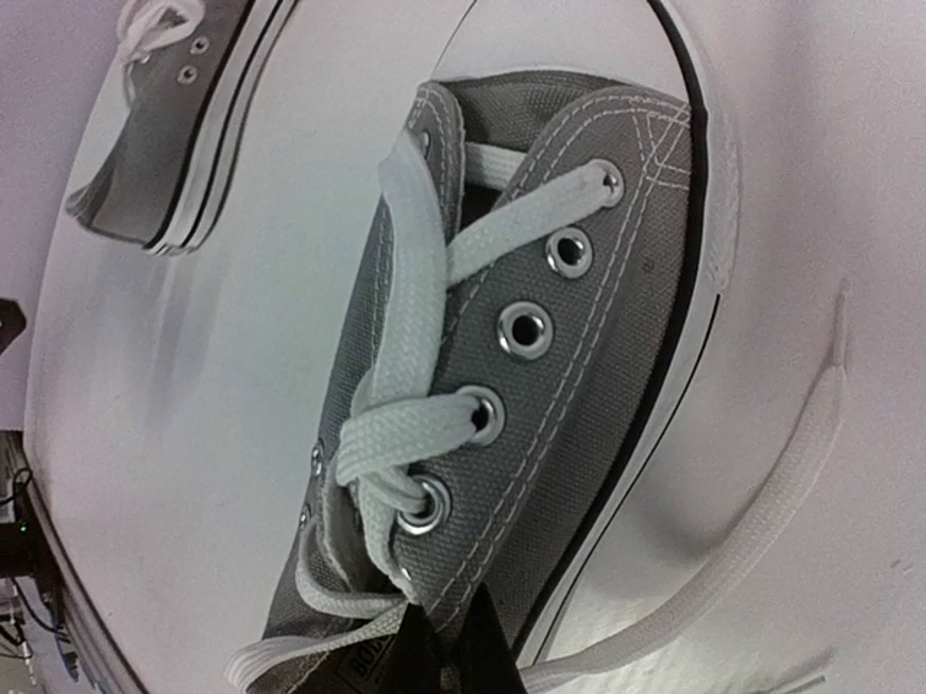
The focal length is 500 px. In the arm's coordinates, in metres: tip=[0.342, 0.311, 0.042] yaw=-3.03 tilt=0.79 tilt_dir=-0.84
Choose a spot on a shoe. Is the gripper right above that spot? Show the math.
Shoe: pixel (191, 57)
Going straight down, the gripper lands at: (463, 597)
Gap right in the image: about -0.147 m
Gap up in the image: about 0.209 m
Image right, in the arm's axes = (cos(yaw), sin(yaw)) = (cos(-3.03), sin(-3.03)) = (-0.994, -0.111)
Image up, in the arm's axes = (-sin(yaw), cos(yaw)) = (0.111, -0.994)
Move = gap right * image right + gap up * image up = -0.147 * (-0.994, -0.111) + 0.209 * (0.111, -0.994) = (0.169, -0.191) m
Target = tip + move = (0.342, 0.311) + (0.169, -0.191) = (0.511, 0.120) m
Distance to move = sqrt(0.169^2 + (-0.191)^2) = 0.255 m
Lined up (within 0.02 m)? 0.255 >= 0.02, so no
